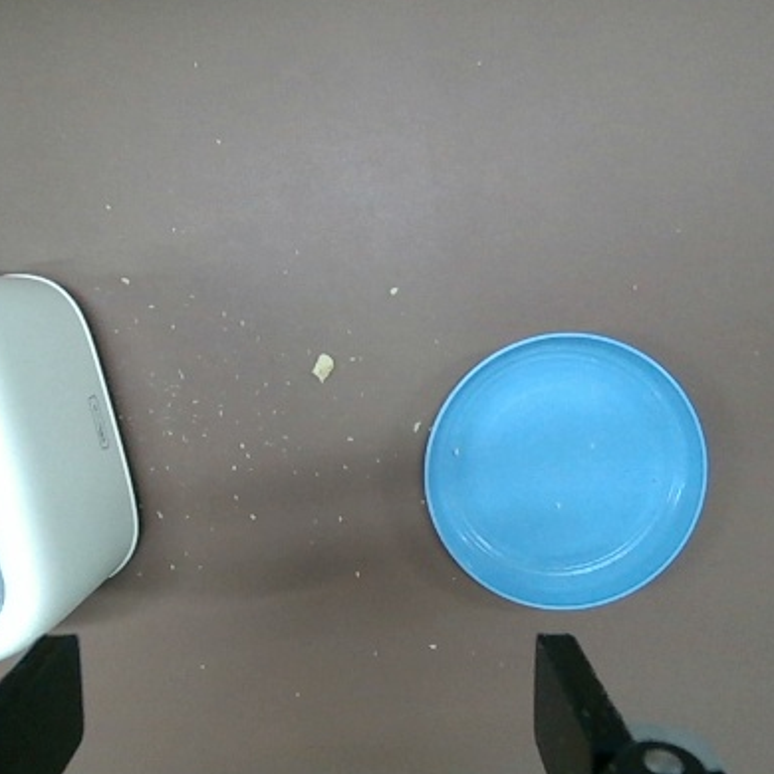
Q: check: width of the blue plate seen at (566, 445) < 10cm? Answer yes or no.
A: No
